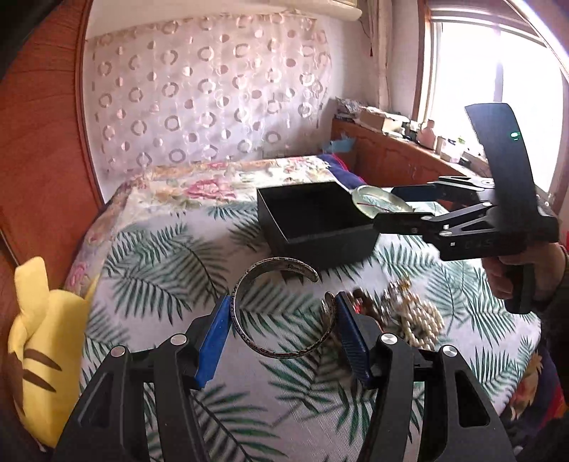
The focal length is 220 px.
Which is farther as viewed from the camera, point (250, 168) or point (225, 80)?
point (225, 80)

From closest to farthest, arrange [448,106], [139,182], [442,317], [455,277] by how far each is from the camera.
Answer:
1. [442,317]
2. [455,277]
3. [139,182]
4. [448,106]

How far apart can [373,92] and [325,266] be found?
7.472ft

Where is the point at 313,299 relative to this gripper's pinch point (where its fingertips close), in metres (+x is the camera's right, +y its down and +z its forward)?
(0.033, 0.028, 0.101)

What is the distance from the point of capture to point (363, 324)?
84mm

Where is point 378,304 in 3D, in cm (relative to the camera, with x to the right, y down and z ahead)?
(10.8, 7.1, 22.6)

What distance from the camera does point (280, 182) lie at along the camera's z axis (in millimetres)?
1165

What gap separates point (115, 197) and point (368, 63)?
8.343 ft

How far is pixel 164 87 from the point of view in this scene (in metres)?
1.32

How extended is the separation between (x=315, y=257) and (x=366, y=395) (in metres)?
0.15

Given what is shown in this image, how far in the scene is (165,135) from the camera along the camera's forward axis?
1.61m

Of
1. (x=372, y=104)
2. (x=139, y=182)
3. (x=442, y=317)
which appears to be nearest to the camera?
(x=442, y=317)

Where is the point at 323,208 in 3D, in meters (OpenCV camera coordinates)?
(0.065, -0.055, 0.350)

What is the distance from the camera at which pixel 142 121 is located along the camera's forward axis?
1.43 m

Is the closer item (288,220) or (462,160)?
(288,220)

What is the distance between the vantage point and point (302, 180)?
119.7 centimetres

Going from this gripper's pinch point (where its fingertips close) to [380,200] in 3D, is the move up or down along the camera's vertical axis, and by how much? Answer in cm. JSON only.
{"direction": "up", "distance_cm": 7.6}

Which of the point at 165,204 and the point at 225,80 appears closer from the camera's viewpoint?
the point at 165,204

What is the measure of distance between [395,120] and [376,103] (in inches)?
16.98

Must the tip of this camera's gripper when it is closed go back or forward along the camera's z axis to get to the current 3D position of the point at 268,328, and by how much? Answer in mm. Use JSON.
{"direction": "forward", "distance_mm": 72}

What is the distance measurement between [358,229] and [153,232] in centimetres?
30.5

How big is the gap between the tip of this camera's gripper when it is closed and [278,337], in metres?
0.09

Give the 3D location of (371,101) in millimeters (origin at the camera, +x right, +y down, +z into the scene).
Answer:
(896, -1447, 1782)

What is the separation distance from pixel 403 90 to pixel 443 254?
89.20 inches

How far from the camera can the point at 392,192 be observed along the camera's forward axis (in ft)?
0.72

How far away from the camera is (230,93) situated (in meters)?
1.59

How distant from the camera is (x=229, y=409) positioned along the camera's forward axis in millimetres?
136
